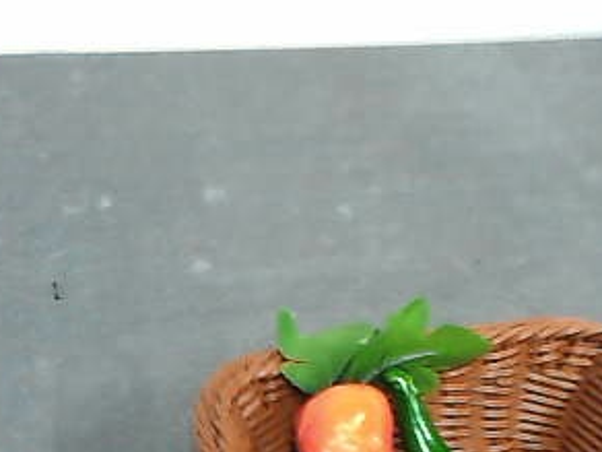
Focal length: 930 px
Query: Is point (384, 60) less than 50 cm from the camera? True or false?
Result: False.
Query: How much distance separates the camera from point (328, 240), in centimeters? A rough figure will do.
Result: That's 56 cm.
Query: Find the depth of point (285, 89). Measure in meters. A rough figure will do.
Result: Approximately 0.71 m.
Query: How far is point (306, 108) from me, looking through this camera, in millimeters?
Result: It's about 695 mm away.
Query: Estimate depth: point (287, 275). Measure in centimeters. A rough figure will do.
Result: The depth is 53 cm.
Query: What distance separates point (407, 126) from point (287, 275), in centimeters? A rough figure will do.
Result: Approximately 20 cm.
